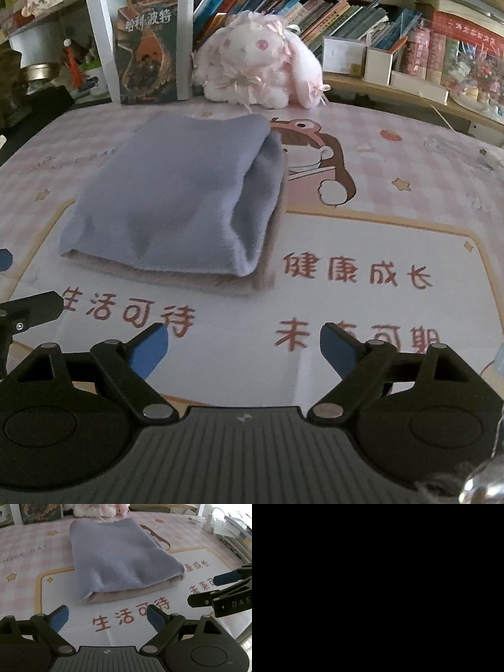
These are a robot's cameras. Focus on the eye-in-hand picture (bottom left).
Estimate the fleece garment at (119, 558)'s real width, not how big it looks in the image. Use m. Tell me briefly.
Somewhere near 0.163m.
